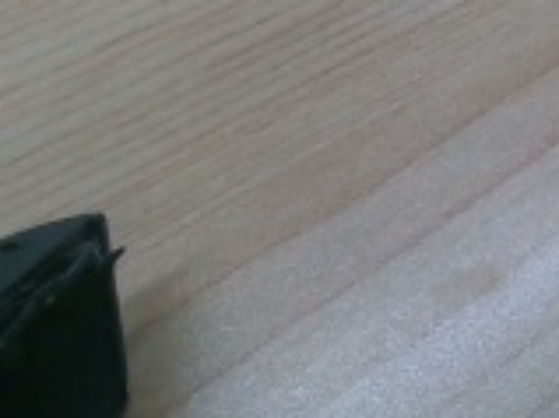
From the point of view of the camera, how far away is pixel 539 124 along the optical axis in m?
0.111

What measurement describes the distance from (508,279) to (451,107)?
2.9 cm

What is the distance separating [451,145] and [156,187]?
0.044m

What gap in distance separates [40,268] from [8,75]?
63 mm

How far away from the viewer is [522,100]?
0.113 meters

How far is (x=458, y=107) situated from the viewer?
114 mm

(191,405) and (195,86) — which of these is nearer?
(191,405)

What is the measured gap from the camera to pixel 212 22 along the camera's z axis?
0.417 feet

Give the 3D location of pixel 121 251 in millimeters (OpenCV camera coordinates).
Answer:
(-21, 6, 108)

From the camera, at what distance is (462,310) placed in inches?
3.96

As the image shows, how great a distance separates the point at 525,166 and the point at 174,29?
0.198 feet

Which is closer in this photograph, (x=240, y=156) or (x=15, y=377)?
(x=15, y=377)

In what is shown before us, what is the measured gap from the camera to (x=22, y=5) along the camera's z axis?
0.438ft

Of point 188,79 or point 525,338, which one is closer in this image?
point 525,338

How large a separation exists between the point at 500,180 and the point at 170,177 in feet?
0.158

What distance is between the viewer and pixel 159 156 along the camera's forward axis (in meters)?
0.118

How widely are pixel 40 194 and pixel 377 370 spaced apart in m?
0.055

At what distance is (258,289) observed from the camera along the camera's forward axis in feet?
0.350

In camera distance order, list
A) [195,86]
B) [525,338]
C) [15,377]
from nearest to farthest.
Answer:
[15,377]
[525,338]
[195,86]

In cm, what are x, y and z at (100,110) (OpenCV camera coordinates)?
(-2.7, -1.5, 12.3)

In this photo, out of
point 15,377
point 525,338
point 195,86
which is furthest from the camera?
point 195,86

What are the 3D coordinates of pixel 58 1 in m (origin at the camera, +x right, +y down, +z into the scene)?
(-0.036, -0.034, 0.133)

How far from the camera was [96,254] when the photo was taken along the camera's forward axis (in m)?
0.080
